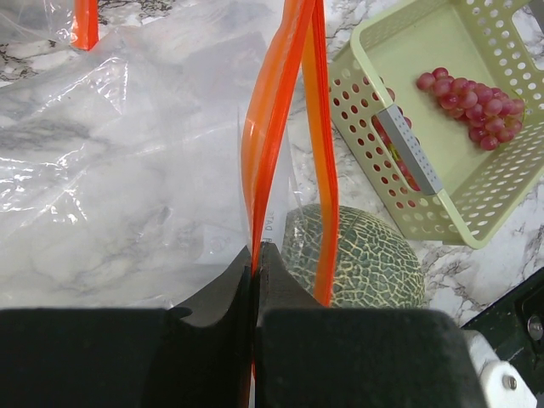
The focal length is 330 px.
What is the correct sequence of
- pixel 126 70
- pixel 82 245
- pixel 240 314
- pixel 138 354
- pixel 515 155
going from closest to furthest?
pixel 138 354 < pixel 240 314 < pixel 82 245 < pixel 126 70 < pixel 515 155

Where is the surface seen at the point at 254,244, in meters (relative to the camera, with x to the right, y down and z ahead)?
(-0.007, 0.012, 0.112)

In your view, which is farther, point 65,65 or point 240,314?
point 65,65

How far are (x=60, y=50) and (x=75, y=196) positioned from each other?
0.358 feet

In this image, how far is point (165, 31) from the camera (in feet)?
0.904

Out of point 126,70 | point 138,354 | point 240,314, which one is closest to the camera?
point 138,354

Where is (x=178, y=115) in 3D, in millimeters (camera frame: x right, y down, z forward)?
(-79, -76, 271)

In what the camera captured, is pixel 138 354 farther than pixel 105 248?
No

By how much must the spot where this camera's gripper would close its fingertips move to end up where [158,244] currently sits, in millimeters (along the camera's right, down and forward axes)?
(-81, 9, 103)

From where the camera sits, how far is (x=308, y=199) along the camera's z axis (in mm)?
309

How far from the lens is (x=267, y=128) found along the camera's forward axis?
0.111 meters

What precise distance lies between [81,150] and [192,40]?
132mm

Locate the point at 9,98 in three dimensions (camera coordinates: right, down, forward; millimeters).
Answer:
(-182, -75, 225)

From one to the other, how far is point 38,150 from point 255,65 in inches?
7.45

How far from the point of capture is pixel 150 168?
257 millimetres

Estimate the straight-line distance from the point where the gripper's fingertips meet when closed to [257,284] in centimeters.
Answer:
5.2

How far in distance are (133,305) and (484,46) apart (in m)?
0.511

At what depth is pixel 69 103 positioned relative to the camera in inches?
9.44

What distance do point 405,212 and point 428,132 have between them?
120mm

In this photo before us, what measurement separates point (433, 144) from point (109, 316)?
1.346 feet

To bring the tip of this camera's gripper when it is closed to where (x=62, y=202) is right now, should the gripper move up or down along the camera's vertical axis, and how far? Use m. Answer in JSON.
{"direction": "up", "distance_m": 0.023}

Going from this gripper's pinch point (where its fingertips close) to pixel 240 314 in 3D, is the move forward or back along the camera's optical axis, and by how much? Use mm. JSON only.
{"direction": "back", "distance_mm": 78}

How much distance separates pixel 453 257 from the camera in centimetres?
37.7

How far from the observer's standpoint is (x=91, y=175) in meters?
0.240

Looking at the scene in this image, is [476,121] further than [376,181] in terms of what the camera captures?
Yes

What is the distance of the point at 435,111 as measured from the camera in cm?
39.0

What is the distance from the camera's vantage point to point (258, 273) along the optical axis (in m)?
0.105
